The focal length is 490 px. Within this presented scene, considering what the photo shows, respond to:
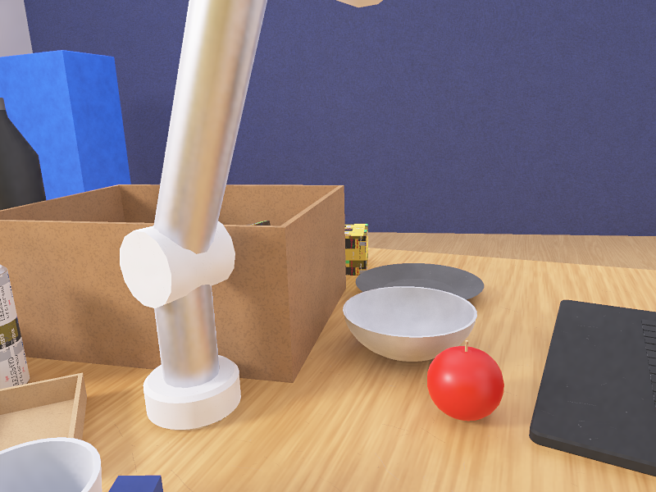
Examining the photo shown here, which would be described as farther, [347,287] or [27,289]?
[347,287]

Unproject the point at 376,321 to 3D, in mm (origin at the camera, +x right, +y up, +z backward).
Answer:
(63, -98, -629)

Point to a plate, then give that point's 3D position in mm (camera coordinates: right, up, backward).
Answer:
[421, 278], at (159, -55, -823)

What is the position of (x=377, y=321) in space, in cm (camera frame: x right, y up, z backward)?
(6.4, -9.7, -63.1)

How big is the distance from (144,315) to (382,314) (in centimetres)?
29.3

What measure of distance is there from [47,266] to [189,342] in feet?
0.759

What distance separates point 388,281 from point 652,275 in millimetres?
445

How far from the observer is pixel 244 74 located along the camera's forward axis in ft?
1.178

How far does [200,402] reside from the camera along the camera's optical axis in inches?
17.16

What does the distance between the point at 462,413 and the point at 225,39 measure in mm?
356

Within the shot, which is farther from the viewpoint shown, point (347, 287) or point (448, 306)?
point (347, 287)

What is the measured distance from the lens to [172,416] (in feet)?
1.430

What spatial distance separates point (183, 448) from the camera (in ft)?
1.374

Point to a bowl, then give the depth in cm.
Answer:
(409, 320), 63.7 cm

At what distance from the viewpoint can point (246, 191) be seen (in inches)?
31.03

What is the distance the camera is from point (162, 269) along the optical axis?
40.0 cm

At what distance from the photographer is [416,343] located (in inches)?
19.89

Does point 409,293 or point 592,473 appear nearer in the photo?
point 592,473

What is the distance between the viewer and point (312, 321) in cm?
58.8
